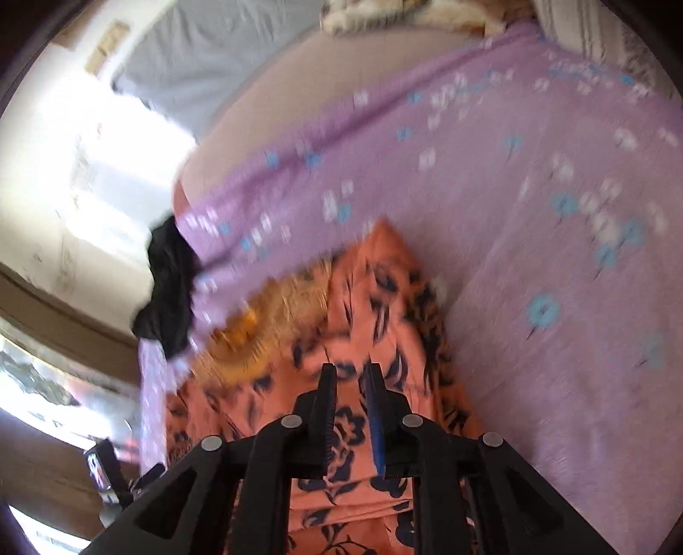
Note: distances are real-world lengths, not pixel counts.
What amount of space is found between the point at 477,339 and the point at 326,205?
25.3 centimetres

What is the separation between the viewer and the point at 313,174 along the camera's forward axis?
36.8cm

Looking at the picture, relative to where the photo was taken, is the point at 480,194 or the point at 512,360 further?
the point at 480,194

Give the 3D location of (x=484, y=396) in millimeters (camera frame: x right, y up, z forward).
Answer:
(82, -56, 133)

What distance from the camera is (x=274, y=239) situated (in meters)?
0.368

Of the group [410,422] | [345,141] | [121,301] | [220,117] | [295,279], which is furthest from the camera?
[121,301]

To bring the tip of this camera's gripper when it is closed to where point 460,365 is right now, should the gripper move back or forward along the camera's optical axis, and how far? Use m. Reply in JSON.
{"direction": "forward", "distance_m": 0.022}

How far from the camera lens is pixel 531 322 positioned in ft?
0.430

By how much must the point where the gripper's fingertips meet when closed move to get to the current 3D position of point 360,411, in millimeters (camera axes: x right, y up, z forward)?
(7, -30, 21)

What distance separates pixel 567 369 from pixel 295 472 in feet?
0.478

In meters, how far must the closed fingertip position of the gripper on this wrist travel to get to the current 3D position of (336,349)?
0.056

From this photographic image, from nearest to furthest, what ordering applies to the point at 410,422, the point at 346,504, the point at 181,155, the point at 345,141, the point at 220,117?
the point at 410,422
the point at 346,504
the point at 345,141
the point at 220,117
the point at 181,155

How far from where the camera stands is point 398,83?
11.48 inches

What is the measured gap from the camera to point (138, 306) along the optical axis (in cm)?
96.7

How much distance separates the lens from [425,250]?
202mm

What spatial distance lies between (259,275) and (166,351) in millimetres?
344

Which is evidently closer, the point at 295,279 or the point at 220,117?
the point at 295,279

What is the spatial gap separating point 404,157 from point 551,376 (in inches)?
10.42

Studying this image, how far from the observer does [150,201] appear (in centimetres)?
63.8

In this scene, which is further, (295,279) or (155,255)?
(155,255)

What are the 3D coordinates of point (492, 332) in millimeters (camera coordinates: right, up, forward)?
(91, -20, 146)

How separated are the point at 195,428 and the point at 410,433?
0.322 meters

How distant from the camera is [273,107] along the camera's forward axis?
0.342 m

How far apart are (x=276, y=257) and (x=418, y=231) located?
20.5 cm

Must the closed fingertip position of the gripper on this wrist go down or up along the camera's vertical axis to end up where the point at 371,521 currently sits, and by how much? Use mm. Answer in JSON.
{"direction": "down", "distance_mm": 93}

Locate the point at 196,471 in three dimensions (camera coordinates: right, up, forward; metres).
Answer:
(-0.042, -0.048, 0.053)

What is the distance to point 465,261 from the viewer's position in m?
0.176
